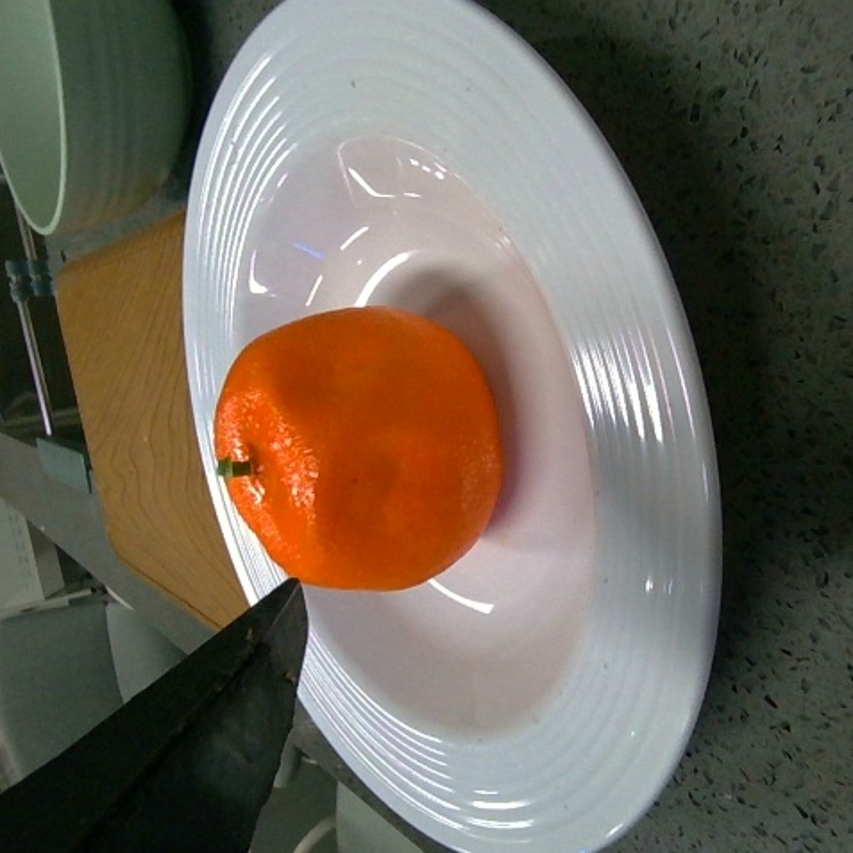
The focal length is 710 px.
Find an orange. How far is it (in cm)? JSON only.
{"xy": [358, 433], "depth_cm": 15.5}
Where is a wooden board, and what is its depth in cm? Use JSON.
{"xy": [120, 295], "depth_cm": 38.4}
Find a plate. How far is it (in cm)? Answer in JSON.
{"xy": [394, 156], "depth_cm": 17.1}
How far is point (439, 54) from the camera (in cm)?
13.4
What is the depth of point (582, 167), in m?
0.115
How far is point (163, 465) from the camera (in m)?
0.392
